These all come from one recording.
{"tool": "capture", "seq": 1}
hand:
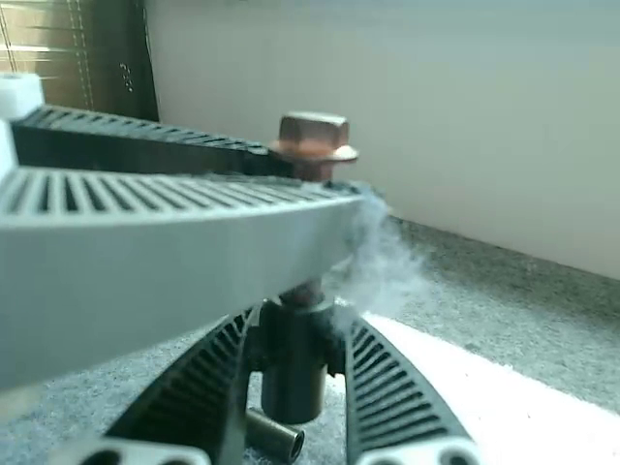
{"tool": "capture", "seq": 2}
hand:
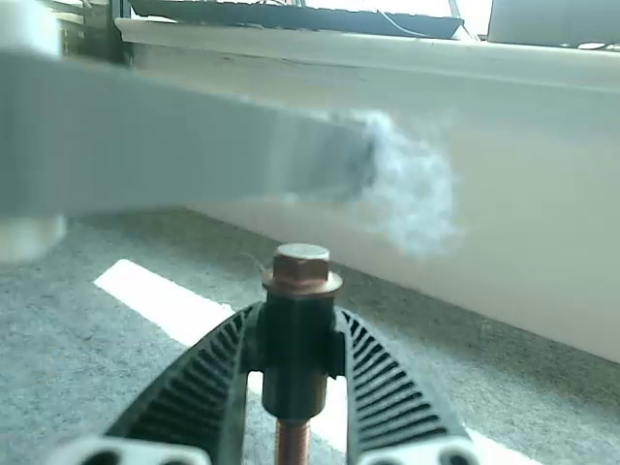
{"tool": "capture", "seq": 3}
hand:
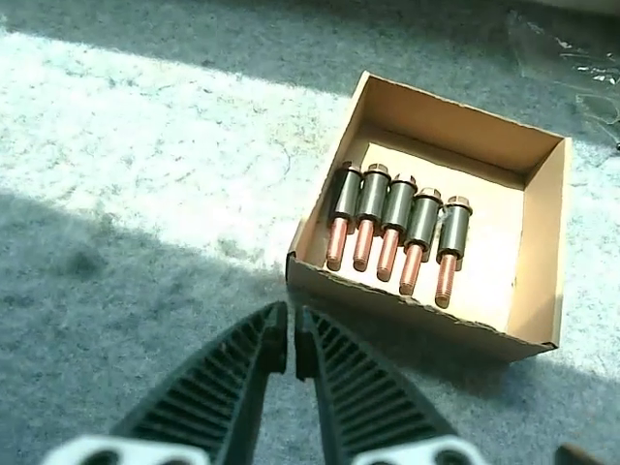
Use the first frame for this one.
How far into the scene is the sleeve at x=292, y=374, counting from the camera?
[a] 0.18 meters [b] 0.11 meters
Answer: b
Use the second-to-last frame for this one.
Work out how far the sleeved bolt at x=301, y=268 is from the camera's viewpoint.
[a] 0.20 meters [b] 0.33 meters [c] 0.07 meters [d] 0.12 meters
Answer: d
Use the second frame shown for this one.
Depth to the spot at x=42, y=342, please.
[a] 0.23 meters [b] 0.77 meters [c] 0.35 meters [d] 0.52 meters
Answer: c
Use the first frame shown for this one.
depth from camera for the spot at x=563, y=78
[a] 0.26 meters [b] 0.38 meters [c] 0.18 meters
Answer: b
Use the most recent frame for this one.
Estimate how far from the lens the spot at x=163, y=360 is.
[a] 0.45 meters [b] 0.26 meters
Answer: b
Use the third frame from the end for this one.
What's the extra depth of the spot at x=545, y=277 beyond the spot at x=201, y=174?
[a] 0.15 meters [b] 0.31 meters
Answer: b
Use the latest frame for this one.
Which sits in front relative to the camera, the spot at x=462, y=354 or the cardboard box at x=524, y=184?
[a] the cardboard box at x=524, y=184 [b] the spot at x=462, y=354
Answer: b
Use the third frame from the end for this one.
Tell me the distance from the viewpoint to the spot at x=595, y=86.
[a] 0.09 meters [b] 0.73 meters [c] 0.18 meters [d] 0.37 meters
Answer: d
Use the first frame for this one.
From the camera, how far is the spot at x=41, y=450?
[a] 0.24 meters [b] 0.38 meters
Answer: a
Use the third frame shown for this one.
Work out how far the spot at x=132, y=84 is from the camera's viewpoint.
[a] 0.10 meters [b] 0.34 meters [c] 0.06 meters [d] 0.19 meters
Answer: b
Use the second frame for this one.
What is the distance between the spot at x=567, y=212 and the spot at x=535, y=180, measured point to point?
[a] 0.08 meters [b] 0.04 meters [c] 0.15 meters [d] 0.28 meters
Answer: b
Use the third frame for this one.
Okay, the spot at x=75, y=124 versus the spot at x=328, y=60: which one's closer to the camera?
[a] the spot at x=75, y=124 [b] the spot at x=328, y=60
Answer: a
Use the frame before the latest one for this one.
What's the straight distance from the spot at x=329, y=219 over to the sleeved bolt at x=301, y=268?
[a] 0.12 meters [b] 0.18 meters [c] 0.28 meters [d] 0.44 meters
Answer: d
